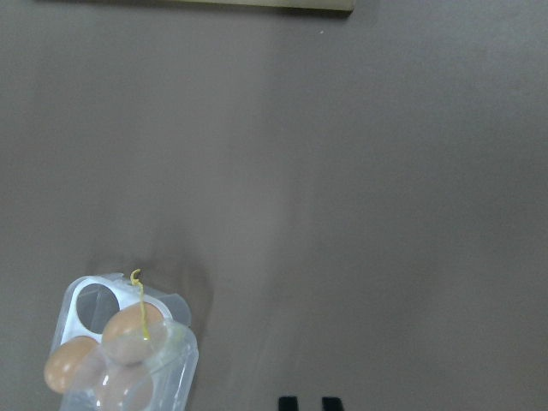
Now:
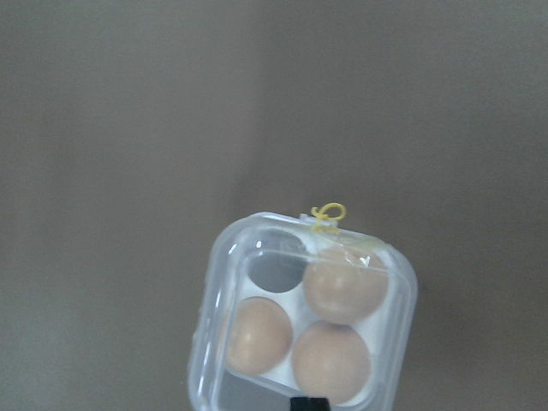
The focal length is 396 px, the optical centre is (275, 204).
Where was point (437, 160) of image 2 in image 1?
[227, 244]
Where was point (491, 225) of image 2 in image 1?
[256, 294]
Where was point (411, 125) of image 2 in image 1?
[212, 216]
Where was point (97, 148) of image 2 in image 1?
out of view
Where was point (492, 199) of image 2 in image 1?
[259, 276]
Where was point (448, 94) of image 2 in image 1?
[237, 198]
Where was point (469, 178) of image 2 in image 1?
[246, 260]
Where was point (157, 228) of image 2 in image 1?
[30, 272]
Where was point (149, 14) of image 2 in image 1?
[33, 98]
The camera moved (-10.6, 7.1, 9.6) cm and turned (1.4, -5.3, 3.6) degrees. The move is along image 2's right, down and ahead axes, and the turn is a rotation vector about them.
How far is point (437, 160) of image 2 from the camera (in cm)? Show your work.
Same point in image 1: (227, 244)
Lens distortion: small
Without the rotation = (227, 244) rotated by (-1.4, 5.3, -3.6) degrees = (267, 255)
Shift in x = 267 − 437 = -170 px
Pixels from centre = 267 − 275 = -8 px
Depth = (focal length × move right − pixels from centre × move ahead) / shift = (396 × (-10.6) − (-8) × 9.6) / (-170) = (-4197.6 − (-76.8)) / (-170) = -4120.8 / (-170) = 24.2 cm
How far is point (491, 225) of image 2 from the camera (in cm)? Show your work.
Same point in image 1: (256, 294)
Lens distortion: small
Without the rotation = (256, 294) rotated by (-1.4, 5.3, -3.6) degrees = (299, 304)
Shift in x = 299 − 491 = -192 px
Pixels from centre = 299 − 275 = 24 px
Depth = (focal length × move right − pixels from centre × move ahead) / shift = (396 × (-10.6) − 24 × 9.6) / (-192) = (-4197.6 − 230.4) / (-192) = -4428 / (-192) = 23.1 cm
